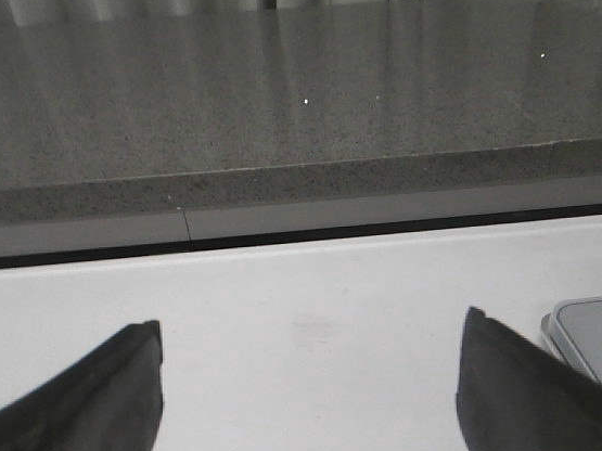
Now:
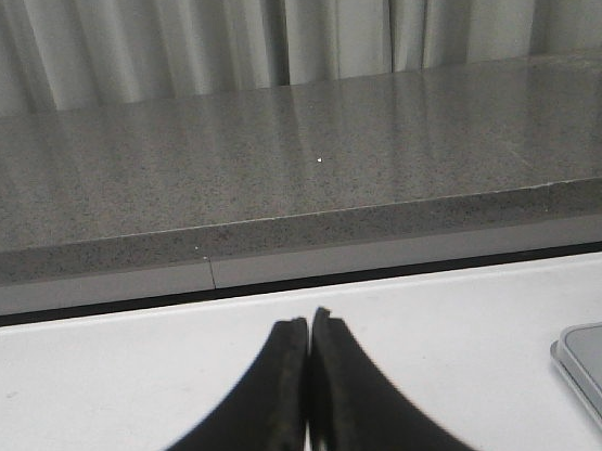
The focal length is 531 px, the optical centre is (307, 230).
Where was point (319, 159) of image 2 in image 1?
[305, 101]
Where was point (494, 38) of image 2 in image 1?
out of view
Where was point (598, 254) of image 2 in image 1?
[593, 217]
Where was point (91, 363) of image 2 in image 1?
[54, 318]
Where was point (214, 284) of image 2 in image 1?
[188, 236]
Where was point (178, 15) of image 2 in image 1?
out of view
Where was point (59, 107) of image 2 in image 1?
[20, 22]
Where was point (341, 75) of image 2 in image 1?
[332, 0]
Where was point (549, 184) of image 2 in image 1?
[552, 143]
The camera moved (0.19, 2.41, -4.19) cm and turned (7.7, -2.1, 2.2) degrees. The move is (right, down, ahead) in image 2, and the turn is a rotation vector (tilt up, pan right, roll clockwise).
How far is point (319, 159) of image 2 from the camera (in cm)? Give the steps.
Match in image 1: (305, 101)
Lens distortion: small
Without the rotation = (305, 101) rotated by (-7.7, 2.1, -2.2) degrees = (321, 174)
Disparity in y = 174 − 159 = 15 px
Pixels from centre = 174 − 230 = -56 px
Depth = (focal length × move down − pixels from centre × move ahead) / disparity = (531 × 2.41 − (-56) × (-4.19)) / 15 = (1279.71 − 234.64) / 15 = 1045.07 / 15 = 69.7 cm
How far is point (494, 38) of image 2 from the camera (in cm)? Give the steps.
Match in image 1: out of view, so can't triangulate
Depth by eye ≈ 112.9 cm
